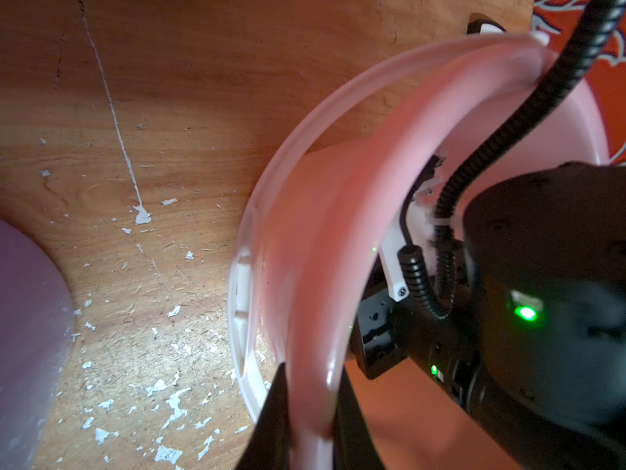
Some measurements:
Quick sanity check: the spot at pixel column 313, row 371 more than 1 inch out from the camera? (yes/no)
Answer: yes
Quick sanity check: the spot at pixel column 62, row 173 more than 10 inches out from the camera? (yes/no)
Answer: no
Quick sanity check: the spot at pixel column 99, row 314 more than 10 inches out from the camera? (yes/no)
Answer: no
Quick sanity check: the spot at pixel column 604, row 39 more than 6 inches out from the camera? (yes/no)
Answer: no
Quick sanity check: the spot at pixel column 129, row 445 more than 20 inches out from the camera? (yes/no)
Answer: no
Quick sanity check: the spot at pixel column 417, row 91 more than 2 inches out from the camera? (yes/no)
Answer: yes
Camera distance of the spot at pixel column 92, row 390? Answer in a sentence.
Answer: The depth of the spot at pixel column 92, row 390 is 7.8 inches.
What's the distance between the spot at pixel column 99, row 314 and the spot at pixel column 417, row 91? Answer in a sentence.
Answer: The estimated distance from the spot at pixel column 417, row 91 to the spot at pixel column 99, row 314 is 9.4 inches.
